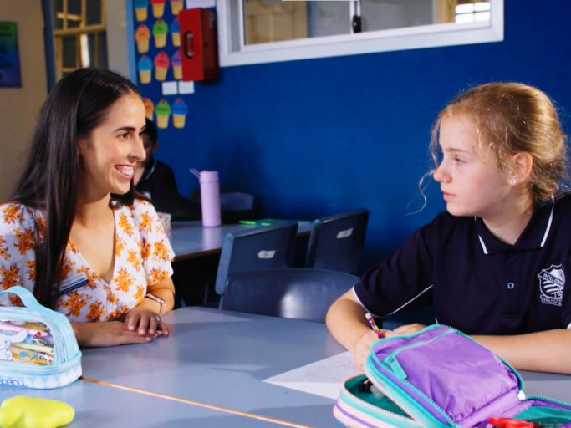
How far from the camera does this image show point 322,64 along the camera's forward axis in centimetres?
408

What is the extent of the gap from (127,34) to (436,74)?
223 cm

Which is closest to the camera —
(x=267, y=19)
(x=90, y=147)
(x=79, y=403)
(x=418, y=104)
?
(x=79, y=403)

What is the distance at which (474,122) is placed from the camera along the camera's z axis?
1.68 m

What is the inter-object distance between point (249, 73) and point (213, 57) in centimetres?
25

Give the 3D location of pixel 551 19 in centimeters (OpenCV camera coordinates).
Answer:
(115, -84, 333)

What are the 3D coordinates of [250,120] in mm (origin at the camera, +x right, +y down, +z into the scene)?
(-202, -536, 4437)

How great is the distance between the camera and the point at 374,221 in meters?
4.02

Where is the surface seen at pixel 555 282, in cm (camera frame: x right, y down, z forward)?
(59, 15, 168)

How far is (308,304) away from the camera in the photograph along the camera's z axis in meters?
2.15

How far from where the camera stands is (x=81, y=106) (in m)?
1.88

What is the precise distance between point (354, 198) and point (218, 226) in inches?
29.3

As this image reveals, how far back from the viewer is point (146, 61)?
15.9 ft

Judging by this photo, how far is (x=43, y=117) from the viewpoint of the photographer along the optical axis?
1.90 m

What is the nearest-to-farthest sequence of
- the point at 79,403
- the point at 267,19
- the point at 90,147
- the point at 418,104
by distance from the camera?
the point at 79,403 → the point at 90,147 → the point at 418,104 → the point at 267,19

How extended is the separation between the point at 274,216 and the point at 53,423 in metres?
3.21

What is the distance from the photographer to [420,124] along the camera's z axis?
3769 mm

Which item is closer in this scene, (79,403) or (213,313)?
(79,403)

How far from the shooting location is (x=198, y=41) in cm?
441

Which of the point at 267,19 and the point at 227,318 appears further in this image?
the point at 267,19

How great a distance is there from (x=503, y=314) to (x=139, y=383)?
32.2 inches

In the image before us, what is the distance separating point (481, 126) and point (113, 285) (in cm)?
101

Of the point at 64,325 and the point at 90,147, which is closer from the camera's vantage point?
the point at 64,325
